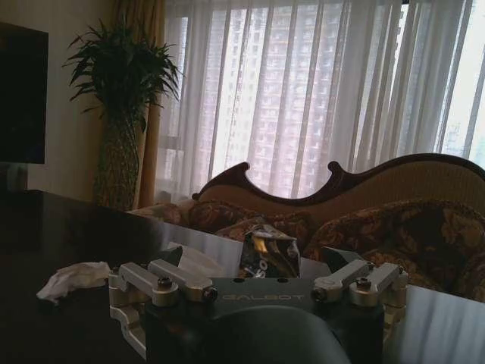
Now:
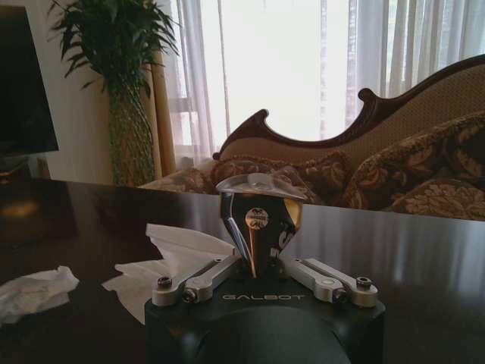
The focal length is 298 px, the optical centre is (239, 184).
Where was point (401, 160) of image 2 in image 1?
[355, 228]
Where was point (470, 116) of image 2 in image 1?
[412, 201]
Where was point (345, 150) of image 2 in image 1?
[311, 211]
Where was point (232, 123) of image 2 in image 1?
[214, 168]
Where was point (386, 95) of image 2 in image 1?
[352, 170]
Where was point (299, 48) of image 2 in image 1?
[285, 115]
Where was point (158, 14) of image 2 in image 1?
[167, 63]
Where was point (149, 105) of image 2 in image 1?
[141, 138]
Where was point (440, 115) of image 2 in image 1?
[391, 195]
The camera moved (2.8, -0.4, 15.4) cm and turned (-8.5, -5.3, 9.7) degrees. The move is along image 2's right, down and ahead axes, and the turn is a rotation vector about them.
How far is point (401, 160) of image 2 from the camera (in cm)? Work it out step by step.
Match in image 1: (355, 228)
Lens distortion: small
Corrected for the turn = (355, 228) rotated by (8.5, 5.3, -9.7) degrees = (389, 161)
Shift in x = 389 - 401 = -12 px
Pixels from centre = 389 - 239 = 150 px
Depth = (focal length × move right - pixels from centre × move ahead) / shift = (298 × 2.8 - 150 × 15.4) / (-12) = (834.4 - 2310) / (-12) = -1475.6 / (-12) = 123.0 cm
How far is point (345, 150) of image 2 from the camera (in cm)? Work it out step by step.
Match in image 1: (311, 211)
Lens distortion: small
Corrected for the turn = (311, 211) rotated by (8.5, 5.3, -9.7) degrees = (341, 152)
Shift in x = 341 - 345 = -4 px, too small to triangulate
Depth ≈ 149.8 cm
